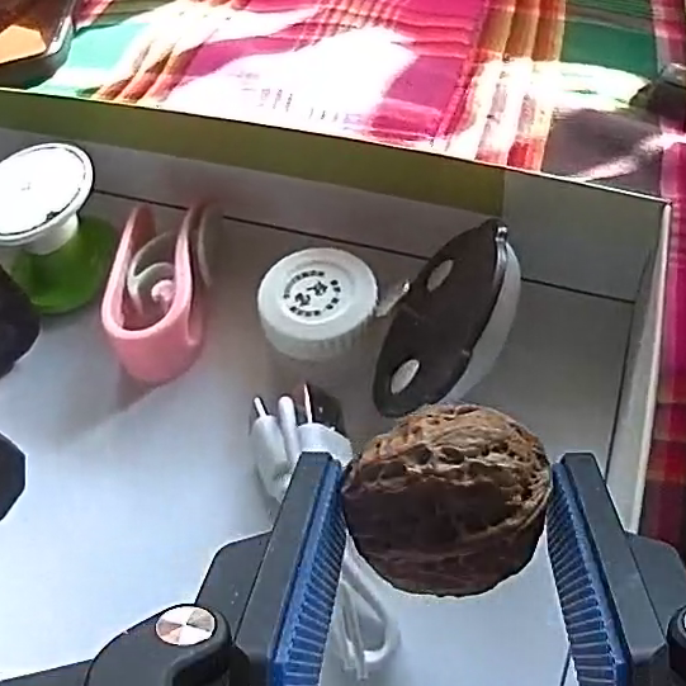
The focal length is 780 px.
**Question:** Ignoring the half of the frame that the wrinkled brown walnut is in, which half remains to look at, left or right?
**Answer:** left

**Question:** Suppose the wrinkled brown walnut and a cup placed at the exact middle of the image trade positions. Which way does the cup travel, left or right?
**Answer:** right

